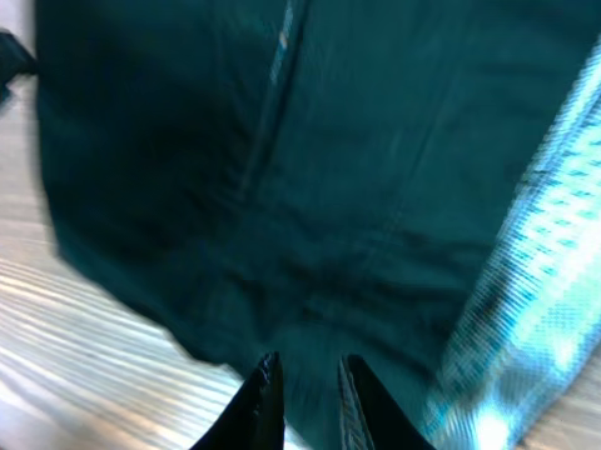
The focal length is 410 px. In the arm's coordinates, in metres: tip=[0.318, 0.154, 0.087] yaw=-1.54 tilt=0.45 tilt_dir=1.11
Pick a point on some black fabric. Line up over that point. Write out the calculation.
Black fabric: at (279, 194)
Where the gripper would land: (406, 256)
Error right in the image: about -0.065 m
Error up in the image: about 0.024 m
Image right, in the arm's axes = (cos(yaw), sin(yaw)) = (cos(-1.54), sin(-1.54)) = (0.031, -1.000)
Image up, in the arm's axes = (-sin(yaw), cos(yaw)) = (1.000, 0.031)
Move = error right * image right + error up * image up = -0.065 * (0.031, -1.000) + 0.024 * (1.000, 0.031) = (0.022, 0.066) m
Goal = tip + move = (0.318, 0.154) + (0.022, 0.066) = (0.340, 0.220) m
Distance to move = sqrt(0.022^2 + 0.066^2) = 0.070 m
Lined up already (within 0.02 m)? 0.070 >= 0.02, so no
